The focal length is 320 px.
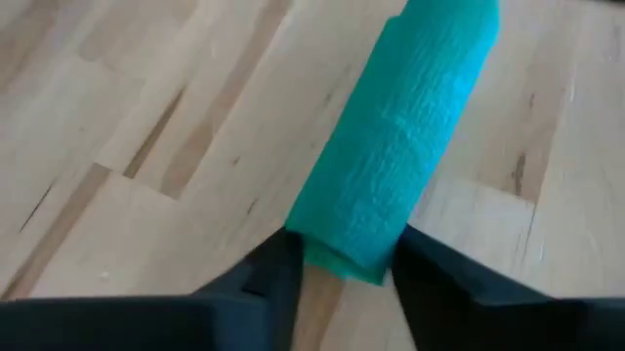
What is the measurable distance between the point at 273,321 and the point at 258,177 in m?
0.072

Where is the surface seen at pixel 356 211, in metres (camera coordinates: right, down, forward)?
(0.010, 0.009, 0.084)

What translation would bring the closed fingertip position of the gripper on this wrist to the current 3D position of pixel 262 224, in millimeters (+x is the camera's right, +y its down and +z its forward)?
(-32, 0, 14)

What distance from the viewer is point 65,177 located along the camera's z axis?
13.1 cm

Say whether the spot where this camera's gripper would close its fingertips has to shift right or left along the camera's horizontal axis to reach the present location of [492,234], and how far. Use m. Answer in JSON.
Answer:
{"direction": "right", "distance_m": 0.056}

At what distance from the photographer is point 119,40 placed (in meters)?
0.152

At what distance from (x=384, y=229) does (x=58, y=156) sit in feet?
0.462

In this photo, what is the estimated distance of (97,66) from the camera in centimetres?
14.8

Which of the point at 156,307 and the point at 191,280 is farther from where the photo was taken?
the point at 191,280

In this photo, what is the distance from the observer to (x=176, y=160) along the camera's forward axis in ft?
0.433

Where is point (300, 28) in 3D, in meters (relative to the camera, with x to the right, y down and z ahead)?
(-0.009, -0.071, 0.150)

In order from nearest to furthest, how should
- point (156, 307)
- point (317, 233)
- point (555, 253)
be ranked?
point (156, 307), point (317, 233), point (555, 253)

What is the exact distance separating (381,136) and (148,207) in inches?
3.82

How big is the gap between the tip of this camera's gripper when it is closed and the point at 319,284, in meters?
0.024

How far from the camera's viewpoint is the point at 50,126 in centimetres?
13.9

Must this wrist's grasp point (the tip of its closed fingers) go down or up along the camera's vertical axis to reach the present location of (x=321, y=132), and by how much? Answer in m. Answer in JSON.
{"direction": "up", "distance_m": 0.037}

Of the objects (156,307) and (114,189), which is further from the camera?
(114,189)

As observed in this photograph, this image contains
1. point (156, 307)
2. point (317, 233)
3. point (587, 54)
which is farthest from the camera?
point (587, 54)

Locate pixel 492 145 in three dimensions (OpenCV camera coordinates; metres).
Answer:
(0.072, -0.013, 0.130)

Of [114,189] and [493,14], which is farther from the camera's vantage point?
[114,189]

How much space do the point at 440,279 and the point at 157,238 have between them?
0.104 meters

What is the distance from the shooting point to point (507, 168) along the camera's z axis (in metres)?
0.127

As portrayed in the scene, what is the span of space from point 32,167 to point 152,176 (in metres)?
0.054

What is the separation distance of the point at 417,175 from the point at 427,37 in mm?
40

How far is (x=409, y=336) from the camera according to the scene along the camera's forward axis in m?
0.109

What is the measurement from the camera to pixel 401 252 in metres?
0.089

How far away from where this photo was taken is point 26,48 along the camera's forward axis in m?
0.152
